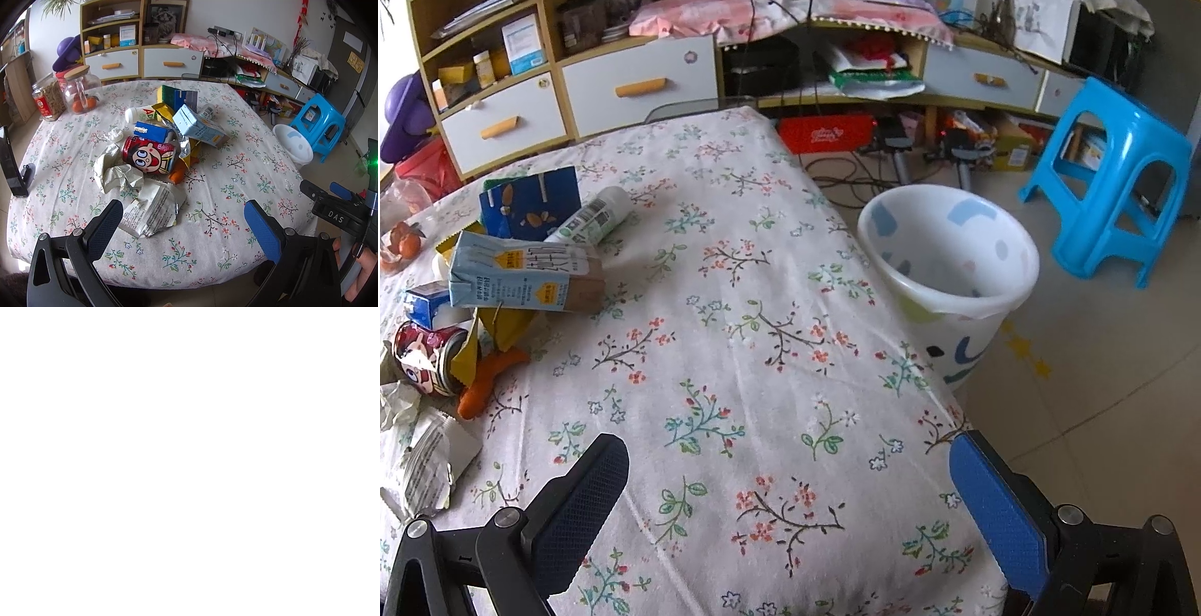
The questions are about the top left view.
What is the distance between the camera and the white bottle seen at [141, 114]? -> 28.6 centimetres or so.
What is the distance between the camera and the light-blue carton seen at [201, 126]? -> 22.1 centimetres or so.
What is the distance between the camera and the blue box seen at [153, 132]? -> 21.1 centimetres or so.
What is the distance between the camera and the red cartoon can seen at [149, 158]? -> 20.6 centimetres or so.
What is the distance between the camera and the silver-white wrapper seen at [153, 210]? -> 17.7 centimetres or so.
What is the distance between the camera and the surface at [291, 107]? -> 102.9 centimetres or so.
